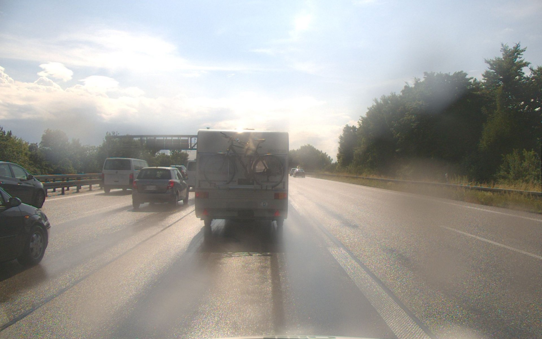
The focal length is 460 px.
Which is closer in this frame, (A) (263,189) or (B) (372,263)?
(B) (372,263)

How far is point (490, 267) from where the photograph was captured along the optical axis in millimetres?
7129

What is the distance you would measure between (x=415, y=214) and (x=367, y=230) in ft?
15.9

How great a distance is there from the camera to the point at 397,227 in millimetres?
12089

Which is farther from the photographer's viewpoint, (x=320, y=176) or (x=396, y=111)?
(x=320, y=176)

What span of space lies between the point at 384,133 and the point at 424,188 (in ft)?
78.0

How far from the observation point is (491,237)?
10.4 metres

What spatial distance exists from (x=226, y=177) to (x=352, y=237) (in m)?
3.12

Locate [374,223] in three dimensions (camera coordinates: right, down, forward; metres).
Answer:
(2.74, 1.51, 12.65)

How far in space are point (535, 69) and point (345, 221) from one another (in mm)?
27054

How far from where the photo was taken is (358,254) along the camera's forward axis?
8.06 metres

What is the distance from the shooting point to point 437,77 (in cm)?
3526

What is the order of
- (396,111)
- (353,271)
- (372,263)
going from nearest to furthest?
(353,271) → (372,263) → (396,111)

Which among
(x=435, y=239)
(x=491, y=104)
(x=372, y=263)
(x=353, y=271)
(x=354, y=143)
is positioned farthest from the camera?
(x=354, y=143)

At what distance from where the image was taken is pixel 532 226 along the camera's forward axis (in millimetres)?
12625

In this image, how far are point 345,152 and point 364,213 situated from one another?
6271 centimetres

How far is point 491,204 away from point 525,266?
1444cm

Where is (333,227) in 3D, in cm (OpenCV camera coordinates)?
(147, 147, 1155)

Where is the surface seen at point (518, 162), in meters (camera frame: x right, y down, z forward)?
(13.54, -0.23, 25.40)

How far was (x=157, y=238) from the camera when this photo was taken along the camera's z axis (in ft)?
32.1

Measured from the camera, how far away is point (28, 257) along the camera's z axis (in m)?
6.71

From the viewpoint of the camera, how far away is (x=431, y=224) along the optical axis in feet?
42.1
